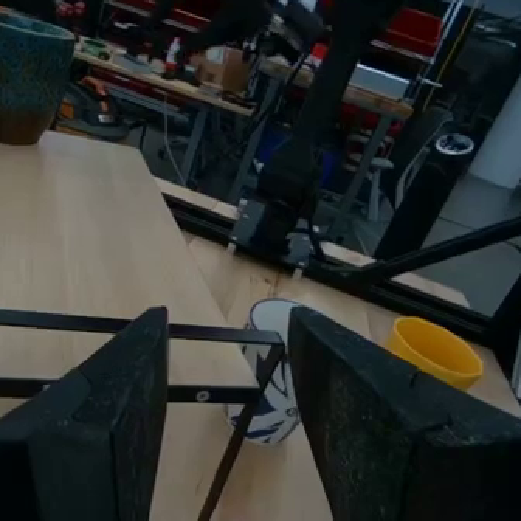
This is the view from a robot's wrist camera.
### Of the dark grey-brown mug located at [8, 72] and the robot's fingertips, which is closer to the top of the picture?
the dark grey-brown mug located at [8, 72]

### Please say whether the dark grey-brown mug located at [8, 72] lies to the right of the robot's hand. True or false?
false

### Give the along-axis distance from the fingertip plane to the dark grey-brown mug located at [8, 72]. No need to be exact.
roughly 38 cm

